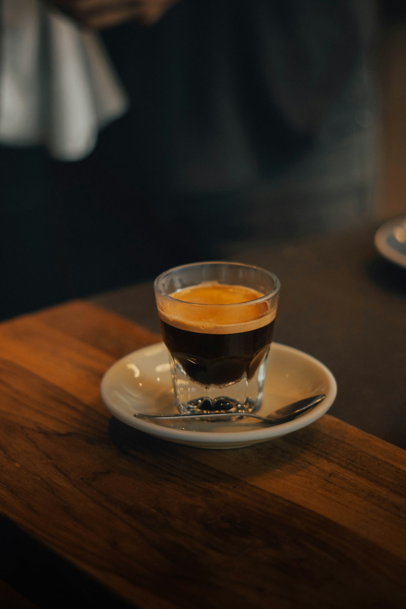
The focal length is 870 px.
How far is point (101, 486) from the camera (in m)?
0.459
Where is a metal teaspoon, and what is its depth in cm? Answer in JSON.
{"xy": [269, 419], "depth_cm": 49.5}
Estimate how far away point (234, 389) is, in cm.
52.8
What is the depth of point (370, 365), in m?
0.591
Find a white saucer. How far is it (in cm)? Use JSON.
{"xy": [157, 396], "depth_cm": 53.8}
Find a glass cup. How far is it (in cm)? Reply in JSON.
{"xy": [217, 333], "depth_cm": 50.6}
